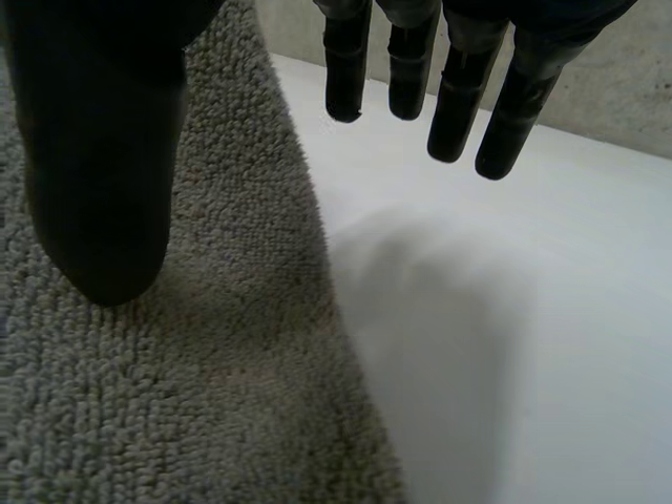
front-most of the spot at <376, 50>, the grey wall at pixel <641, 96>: the grey wall at pixel <641, 96>
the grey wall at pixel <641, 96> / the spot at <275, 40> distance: 606 mm
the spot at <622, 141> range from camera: 523 mm
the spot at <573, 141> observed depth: 519 mm
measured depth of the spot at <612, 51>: 497 mm
